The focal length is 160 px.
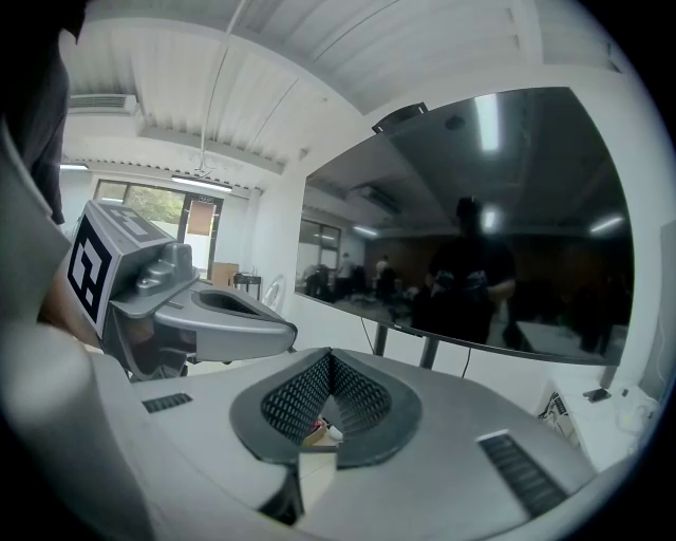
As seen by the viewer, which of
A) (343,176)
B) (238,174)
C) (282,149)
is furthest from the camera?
(238,174)

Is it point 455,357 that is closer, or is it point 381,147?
point 381,147

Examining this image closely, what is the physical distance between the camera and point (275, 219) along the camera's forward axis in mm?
2536

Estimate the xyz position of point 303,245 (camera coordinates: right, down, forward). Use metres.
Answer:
(-0.163, -0.116, 0.807)

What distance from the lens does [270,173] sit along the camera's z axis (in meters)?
2.425

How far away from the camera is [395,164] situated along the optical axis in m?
0.443

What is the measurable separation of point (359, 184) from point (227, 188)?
313.5 centimetres

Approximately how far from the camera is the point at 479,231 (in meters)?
0.279

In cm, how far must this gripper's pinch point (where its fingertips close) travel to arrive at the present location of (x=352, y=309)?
45.2

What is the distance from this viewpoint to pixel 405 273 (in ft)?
1.362

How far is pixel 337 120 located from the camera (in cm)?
140.9

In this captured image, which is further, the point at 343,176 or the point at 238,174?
the point at 238,174

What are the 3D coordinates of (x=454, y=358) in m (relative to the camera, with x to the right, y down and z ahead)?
(0.630, 0.479, 0.657)

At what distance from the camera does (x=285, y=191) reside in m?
2.353

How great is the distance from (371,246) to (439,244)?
0.694ft

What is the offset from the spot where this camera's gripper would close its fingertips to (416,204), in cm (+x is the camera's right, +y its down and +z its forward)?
(23.2, -22.9, 28.9)

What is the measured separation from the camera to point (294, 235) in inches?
79.77

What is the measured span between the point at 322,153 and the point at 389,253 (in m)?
1.931

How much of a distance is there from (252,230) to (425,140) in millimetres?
3818

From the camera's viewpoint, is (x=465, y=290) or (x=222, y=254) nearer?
(x=465, y=290)

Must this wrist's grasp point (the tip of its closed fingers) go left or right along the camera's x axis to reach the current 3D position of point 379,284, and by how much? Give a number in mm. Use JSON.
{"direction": "right", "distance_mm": 142}

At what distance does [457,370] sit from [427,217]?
0.827m

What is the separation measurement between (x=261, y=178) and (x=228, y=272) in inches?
87.99

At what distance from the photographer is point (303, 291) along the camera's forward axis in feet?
2.552

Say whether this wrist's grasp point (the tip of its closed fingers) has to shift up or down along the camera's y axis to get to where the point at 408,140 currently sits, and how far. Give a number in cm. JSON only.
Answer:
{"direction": "up", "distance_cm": 46.4}

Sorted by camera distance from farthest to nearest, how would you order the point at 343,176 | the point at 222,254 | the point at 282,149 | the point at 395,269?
the point at 222,254 > the point at 282,149 > the point at 343,176 > the point at 395,269

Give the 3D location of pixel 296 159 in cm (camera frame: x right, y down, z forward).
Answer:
(-61.2, -171.7, 218.7)
